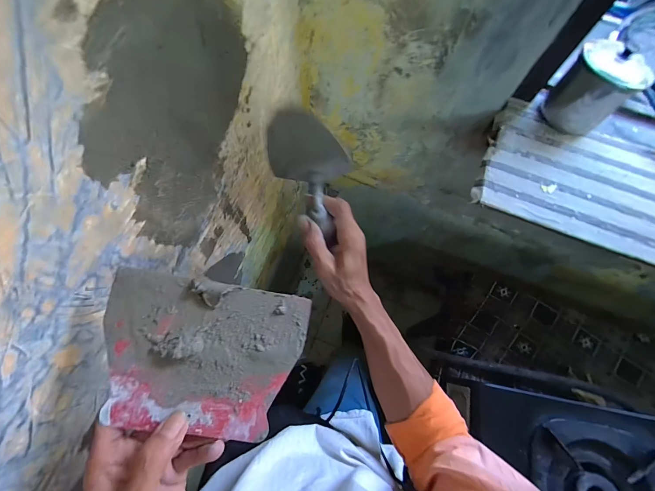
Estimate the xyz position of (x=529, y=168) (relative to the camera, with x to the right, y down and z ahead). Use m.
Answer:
(0.340, -0.130, 0.520)

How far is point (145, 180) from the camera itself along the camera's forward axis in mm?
316

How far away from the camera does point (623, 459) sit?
0.505 metres

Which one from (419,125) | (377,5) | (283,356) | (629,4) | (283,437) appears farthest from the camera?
(629,4)

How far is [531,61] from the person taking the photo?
1.529 ft

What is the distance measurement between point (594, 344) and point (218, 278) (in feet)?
2.727

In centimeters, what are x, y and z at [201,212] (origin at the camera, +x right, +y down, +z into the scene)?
(-18.4, -4.8, 44.3)

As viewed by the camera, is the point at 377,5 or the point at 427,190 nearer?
the point at 377,5

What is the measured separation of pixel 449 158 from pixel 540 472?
1.964ft

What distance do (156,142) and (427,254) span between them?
1.059 meters

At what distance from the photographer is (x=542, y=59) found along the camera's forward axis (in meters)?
0.465

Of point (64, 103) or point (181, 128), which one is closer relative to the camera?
point (64, 103)

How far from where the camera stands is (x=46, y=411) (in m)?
0.297

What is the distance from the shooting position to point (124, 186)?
11.51 inches

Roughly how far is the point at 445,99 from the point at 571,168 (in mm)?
244

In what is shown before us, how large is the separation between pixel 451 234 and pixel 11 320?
101.9 cm

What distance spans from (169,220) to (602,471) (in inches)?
30.79

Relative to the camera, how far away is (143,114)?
0.934 feet

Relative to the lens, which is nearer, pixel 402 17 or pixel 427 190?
pixel 402 17

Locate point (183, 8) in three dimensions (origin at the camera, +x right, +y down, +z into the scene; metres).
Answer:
(-0.134, -0.220, 0.284)

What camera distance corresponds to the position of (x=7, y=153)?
7.63 inches

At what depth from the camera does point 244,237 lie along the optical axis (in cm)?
63.6

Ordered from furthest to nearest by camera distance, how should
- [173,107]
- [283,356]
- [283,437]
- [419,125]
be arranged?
[419,125], [283,437], [173,107], [283,356]
